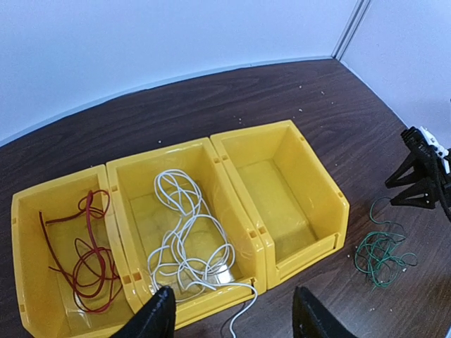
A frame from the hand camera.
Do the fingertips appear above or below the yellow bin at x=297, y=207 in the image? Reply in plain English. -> The fingertips appear below the yellow bin at x=297, y=207 in the image.
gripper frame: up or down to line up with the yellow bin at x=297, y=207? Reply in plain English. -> In the tool frame, pointing straight at the yellow bin at x=297, y=207 requires the gripper to move down.
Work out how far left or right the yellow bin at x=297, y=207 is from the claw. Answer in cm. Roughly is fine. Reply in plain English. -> The left/right gap between the gripper fingers and the yellow bin at x=297, y=207 measures 9 centimeters right.
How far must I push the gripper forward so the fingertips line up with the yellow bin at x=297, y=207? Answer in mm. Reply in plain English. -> The forward distance from the fingertips along the gripper's pointing direction to the yellow bin at x=297, y=207 is 220 millimeters.
